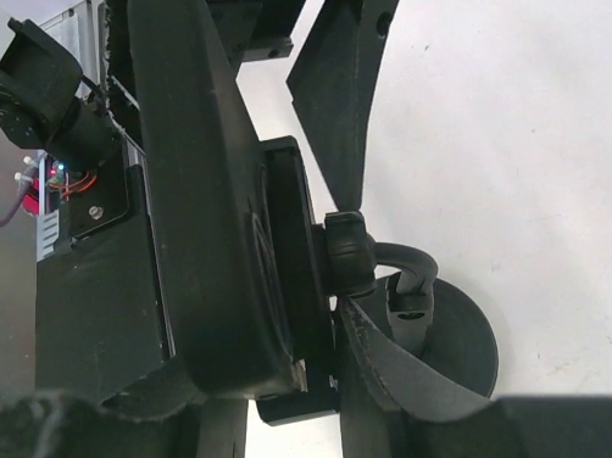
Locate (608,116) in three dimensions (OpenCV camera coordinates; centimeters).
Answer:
(22.9, -8.5, 36.5)

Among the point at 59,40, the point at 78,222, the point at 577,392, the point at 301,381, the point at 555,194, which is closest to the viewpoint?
the point at 301,381

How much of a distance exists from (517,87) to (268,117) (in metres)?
0.224

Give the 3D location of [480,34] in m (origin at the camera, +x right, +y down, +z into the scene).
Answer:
(0.159, -0.176, 0.440)

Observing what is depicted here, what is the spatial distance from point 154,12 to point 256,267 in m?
0.049

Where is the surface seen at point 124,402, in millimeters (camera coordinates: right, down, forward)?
(-28, 27, 71)

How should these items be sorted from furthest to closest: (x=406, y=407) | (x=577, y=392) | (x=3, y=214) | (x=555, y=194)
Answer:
(x=3, y=214) > (x=555, y=194) > (x=577, y=392) > (x=406, y=407)

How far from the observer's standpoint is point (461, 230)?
358 mm

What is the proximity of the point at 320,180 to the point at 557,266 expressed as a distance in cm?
19.7

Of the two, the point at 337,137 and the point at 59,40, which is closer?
the point at 337,137

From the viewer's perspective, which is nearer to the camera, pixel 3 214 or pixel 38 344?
pixel 38 344

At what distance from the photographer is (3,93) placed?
38.7 centimetres

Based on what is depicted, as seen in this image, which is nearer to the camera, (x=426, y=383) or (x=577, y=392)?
(x=426, y=383)

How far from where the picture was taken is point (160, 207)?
7.6 centimetres

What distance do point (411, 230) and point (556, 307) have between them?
0.373 ft

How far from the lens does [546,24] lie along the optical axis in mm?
423

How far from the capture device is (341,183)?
21.3 cm

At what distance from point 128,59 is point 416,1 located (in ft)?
1.285

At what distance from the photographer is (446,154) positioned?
1.287ft

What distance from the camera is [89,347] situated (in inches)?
15.97

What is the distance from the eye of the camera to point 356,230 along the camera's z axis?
150 millimetres

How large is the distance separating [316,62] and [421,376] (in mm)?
157

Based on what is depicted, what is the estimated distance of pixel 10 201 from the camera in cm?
53.9
